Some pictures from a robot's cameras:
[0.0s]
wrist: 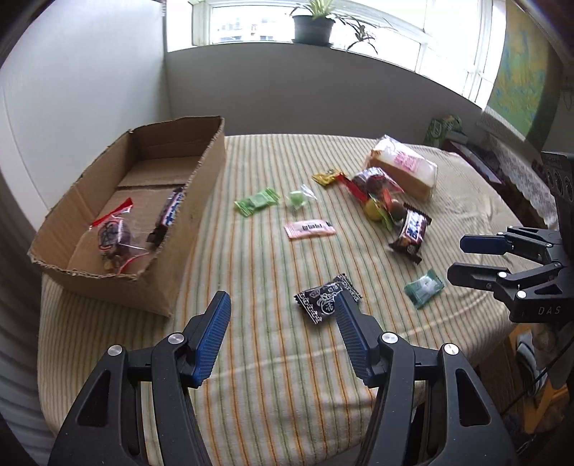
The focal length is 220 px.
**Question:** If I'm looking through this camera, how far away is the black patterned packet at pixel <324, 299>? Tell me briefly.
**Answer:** Estimated at 15.8 centimeters.

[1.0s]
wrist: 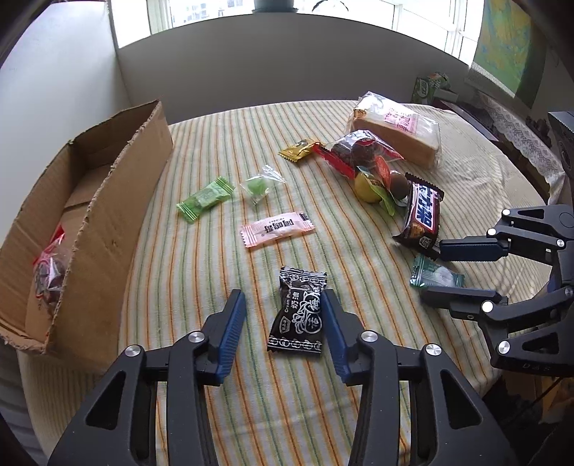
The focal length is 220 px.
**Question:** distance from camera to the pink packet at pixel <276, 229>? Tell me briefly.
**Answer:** 15.0 centimeters or so.

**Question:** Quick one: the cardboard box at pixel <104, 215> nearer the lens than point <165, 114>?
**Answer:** Yes.

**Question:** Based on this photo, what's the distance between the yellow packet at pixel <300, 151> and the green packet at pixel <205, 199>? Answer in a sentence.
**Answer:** The distance is about 10.0 centimeters.

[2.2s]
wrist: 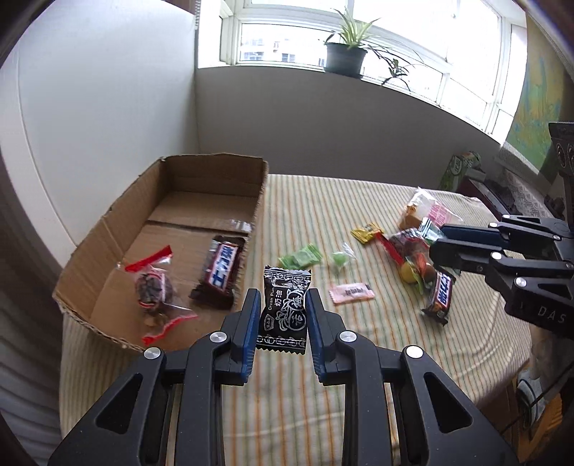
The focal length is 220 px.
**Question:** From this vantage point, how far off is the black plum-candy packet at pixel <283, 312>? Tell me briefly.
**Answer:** Depth: 10.6 centimeters.

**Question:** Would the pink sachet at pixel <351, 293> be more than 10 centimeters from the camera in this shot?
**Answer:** Yes.

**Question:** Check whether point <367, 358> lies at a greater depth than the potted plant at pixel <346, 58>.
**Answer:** No.

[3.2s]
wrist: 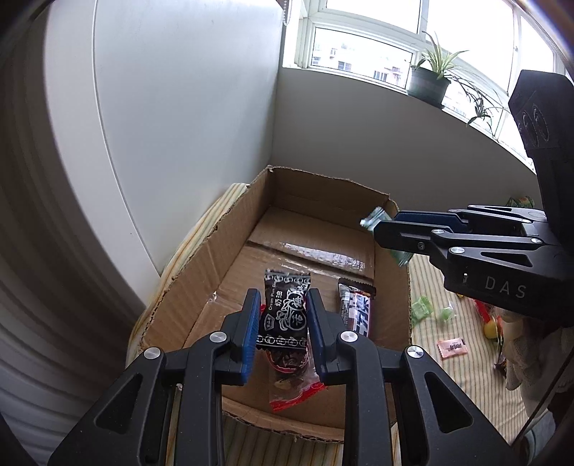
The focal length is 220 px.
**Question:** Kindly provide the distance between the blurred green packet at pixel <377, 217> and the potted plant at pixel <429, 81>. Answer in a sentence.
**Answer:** My estimate is 69.1 centimeters.

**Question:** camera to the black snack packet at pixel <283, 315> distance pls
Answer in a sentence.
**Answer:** The black snack packet at pixel <283, 315> sits about 10.9 centimeters away.

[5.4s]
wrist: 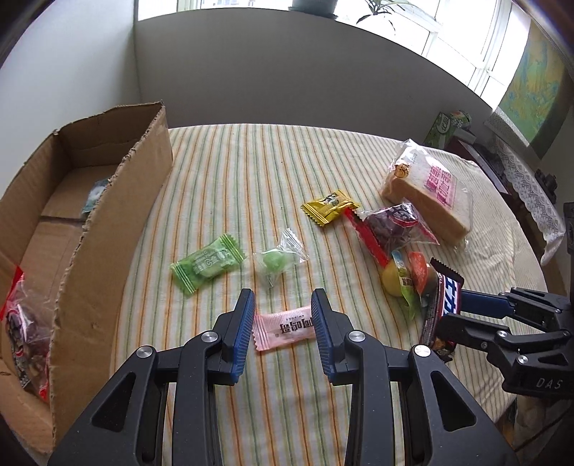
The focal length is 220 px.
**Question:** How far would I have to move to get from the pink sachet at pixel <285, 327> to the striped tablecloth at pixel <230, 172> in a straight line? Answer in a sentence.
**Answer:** It comes to 13.9 centimeters.

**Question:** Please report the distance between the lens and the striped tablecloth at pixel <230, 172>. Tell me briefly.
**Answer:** Depth: 18.9 centimeters.

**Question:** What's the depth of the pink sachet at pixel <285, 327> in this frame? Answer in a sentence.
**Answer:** I'd estimate 12.0 centimeters.

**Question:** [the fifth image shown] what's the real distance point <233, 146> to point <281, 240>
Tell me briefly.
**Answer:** ~12.6 centimeters

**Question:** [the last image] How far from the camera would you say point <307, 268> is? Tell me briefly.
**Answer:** Roughly 14.8 centimeters.

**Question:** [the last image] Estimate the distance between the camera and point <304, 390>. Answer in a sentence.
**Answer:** It's 10.1 centimeters away.

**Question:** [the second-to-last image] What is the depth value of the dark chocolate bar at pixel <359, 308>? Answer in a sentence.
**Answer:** It's roughly 18.0 centimeters from the lens.

